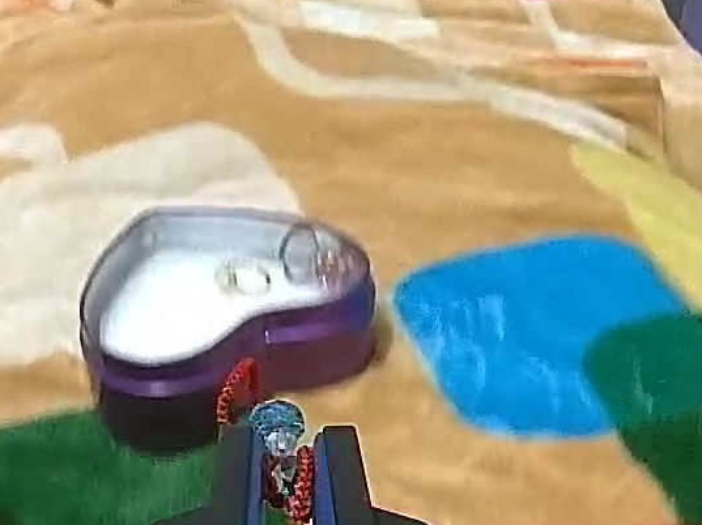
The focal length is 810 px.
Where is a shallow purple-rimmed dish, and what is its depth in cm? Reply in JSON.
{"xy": [191, 289], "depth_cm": 29.1}
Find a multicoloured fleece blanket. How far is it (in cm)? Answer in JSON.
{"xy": [605, 389], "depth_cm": 24.6}
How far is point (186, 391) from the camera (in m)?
0.240
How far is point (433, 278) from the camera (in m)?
0.306
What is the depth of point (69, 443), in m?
0.259
